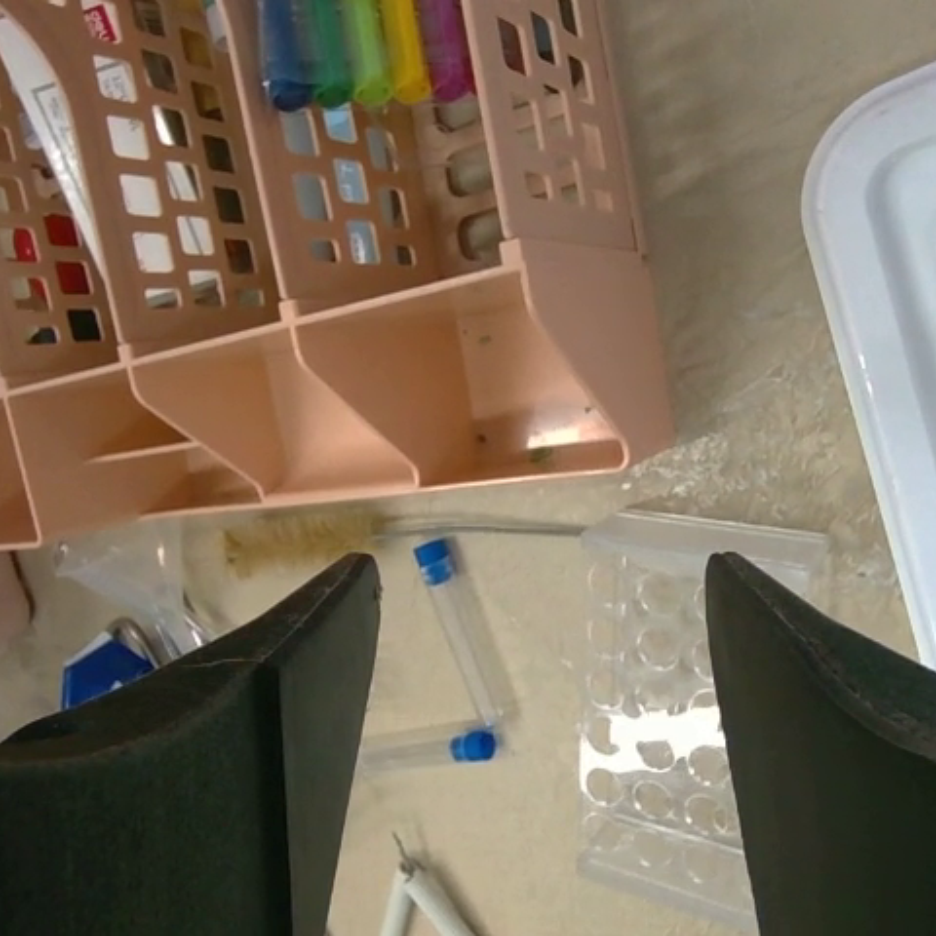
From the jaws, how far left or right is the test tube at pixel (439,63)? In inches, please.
Best guess: 1.3 inches left.
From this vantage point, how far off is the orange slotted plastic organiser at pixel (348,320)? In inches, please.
Estimated at 10.1 inches.
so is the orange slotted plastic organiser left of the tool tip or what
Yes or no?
Yes
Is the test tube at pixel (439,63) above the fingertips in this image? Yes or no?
Yes.
